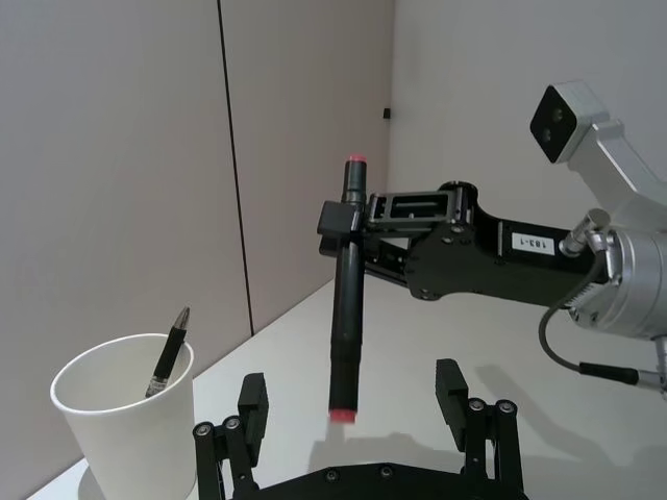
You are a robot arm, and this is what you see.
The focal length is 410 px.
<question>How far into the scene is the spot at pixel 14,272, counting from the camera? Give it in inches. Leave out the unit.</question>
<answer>11.2</answer>
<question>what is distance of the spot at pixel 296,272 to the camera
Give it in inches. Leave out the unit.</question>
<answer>23.4</answer>
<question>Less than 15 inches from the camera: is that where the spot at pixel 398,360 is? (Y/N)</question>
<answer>N</answer>
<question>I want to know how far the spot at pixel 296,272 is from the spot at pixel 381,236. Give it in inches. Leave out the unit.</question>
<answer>15.3</answer>
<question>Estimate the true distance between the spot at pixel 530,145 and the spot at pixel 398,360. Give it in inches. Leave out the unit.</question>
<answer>15.7</answer>
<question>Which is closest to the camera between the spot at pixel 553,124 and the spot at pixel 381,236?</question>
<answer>spot at pixel 381,236</answer>
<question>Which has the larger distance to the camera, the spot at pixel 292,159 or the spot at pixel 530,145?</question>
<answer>spot at pixel 530,145</answer>
